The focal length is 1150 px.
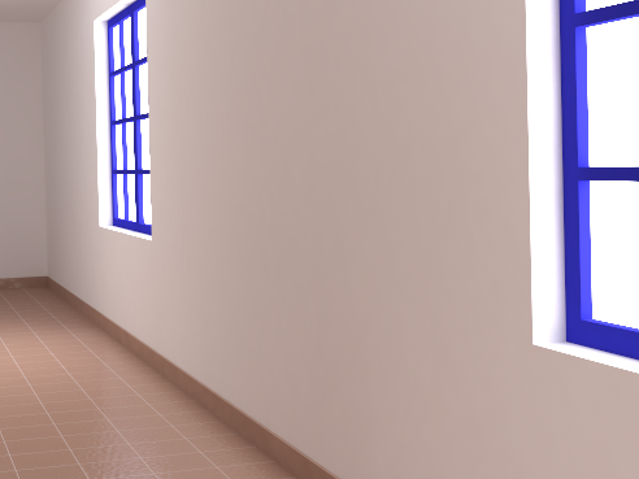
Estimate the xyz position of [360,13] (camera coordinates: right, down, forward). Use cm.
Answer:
(12, -68, 345)

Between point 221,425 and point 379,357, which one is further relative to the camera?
point 221,425

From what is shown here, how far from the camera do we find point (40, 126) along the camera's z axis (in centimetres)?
1069

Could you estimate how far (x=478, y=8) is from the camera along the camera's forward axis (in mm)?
2773

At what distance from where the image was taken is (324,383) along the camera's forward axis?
389cm

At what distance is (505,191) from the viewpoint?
2.70 metres

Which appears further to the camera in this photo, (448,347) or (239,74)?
(239,74)

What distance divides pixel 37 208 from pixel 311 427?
725cm

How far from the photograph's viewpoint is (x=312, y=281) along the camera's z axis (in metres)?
3.95

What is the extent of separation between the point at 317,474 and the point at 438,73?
1592 mm

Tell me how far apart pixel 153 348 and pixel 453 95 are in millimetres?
3841

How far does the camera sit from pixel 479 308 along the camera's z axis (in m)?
2.85

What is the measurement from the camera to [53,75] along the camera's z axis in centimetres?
988

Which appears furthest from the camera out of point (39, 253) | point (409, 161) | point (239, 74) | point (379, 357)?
point (39, 253)

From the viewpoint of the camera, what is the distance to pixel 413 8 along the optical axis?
3.10m

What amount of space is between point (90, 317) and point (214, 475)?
4.42m

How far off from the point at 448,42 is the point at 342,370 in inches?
49.0

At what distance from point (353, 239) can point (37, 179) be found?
302 inches

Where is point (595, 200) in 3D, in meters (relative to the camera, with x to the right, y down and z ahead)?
(0.62, -0.09, 2.66)

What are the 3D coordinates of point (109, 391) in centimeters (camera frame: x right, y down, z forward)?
(-105, 76, 576)

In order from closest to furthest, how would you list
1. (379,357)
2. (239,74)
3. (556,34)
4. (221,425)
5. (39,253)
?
(556,34), (379,357), (239,74), (221,425), (39,253)

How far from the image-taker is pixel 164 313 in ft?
20.1

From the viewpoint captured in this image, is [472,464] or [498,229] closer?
[498,229]
